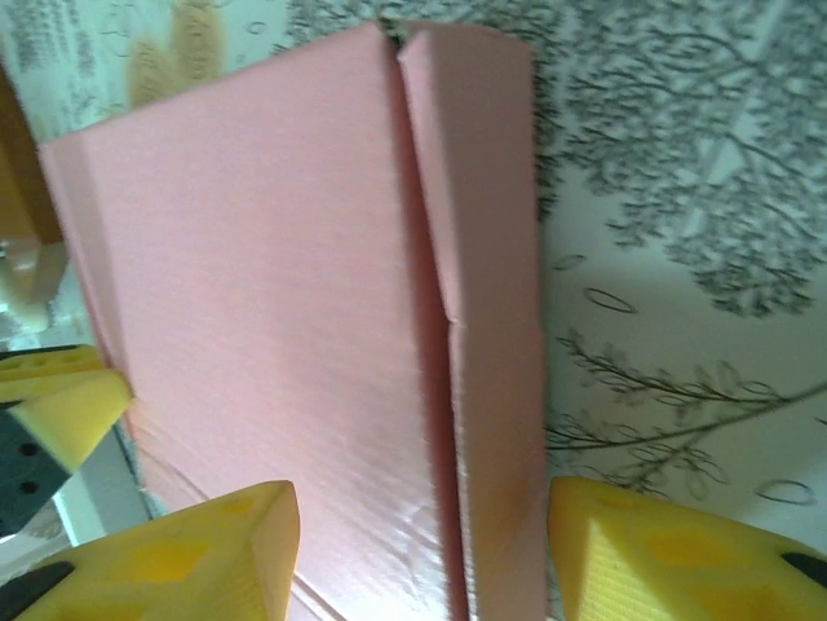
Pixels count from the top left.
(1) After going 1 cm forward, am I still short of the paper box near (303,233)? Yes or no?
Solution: Yes
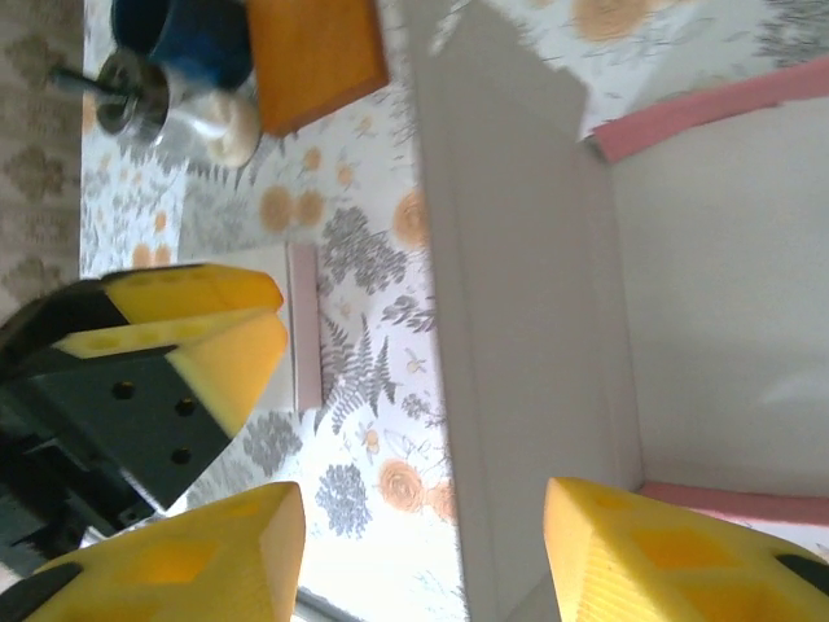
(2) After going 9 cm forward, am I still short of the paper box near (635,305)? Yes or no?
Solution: Yes
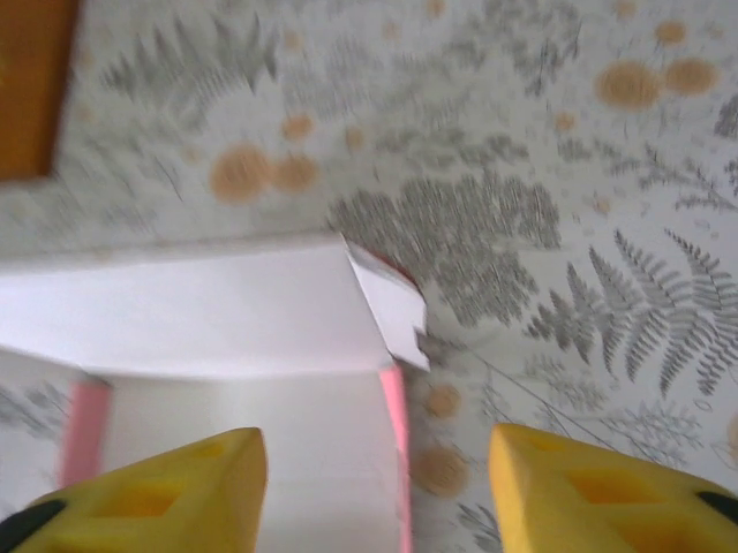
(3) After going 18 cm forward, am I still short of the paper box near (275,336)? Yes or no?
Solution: No
